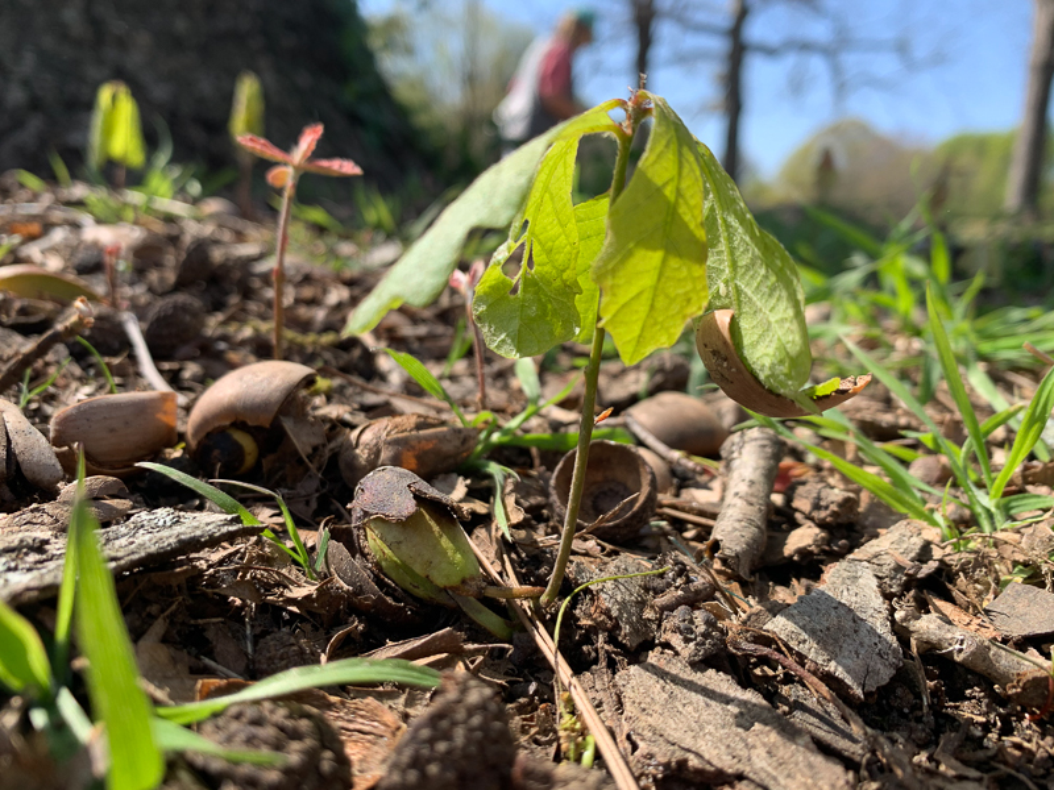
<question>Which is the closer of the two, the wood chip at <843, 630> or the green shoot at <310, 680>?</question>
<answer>the green shoot</answer>
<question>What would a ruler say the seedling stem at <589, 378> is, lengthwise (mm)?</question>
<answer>about 86 mm</answer>
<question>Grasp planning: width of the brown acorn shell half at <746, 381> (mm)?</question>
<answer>about 14 mm</answer>
